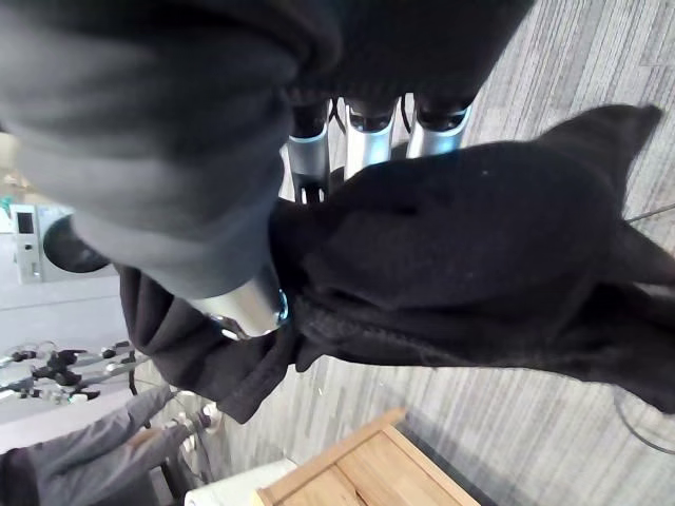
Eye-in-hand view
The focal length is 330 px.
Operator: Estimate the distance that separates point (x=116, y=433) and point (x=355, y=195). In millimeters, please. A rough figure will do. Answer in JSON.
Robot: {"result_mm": 1503}
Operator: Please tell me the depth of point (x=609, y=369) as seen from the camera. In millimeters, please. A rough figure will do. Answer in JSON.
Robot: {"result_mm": 92}
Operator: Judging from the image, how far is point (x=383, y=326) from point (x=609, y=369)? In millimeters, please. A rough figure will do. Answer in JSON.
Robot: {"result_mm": 63}
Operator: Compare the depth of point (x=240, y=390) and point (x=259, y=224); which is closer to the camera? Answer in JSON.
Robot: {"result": "point (x=259, y=224)"}
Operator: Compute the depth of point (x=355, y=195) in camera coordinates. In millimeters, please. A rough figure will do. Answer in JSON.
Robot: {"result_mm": 98}
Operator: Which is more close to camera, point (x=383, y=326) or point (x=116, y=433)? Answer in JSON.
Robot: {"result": "point (x=383, y=326)"}
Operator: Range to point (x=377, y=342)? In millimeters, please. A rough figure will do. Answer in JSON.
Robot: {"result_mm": 105}
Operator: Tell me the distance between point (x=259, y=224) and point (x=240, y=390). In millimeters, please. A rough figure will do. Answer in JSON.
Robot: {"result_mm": 77}
